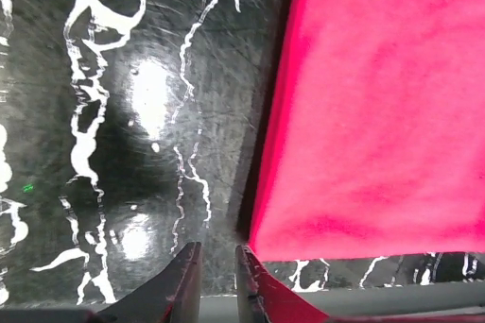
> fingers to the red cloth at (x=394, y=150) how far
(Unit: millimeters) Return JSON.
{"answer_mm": 125}
